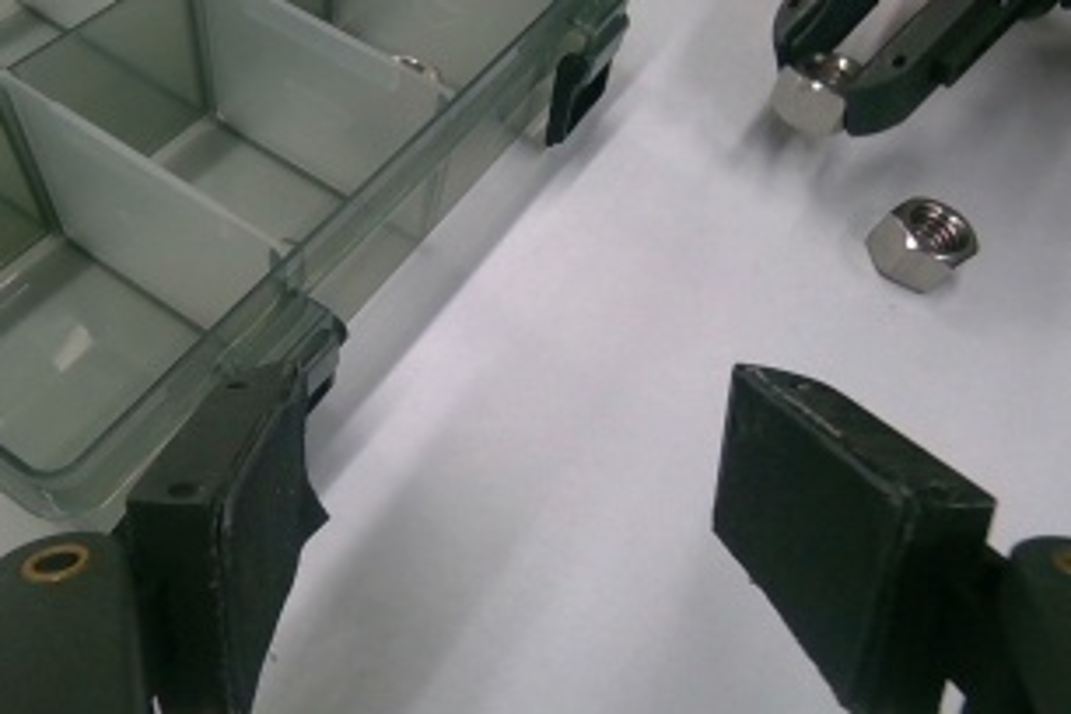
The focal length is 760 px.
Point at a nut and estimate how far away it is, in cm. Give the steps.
Position in the image: (925, 243)
Edges: (888, 279), (954, 212)
Span in pixels = sqrt((954 - 888)^2 + (279 - 212)^2) = 94 px
Real span ≈ 2.3 cm
Distance = focal length * real span / span in pixels = 760 * 2.3 / 94 = 18.6 cm
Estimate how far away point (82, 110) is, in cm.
15.0
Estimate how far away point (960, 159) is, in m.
0.224
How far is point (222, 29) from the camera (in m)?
0.162
